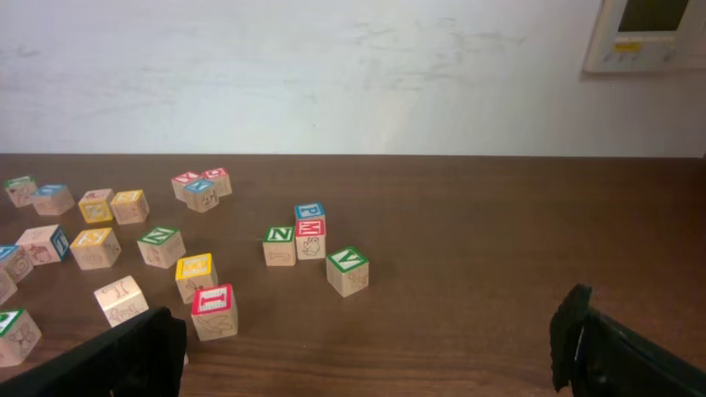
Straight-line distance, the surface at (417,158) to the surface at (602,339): 22 inches.
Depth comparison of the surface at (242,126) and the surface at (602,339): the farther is the surface at (242,126).
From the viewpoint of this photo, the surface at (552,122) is 24 inches away.
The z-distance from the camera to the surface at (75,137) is 25 inches.
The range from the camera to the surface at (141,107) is 24 inches.
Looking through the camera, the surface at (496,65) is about 22 inches away.
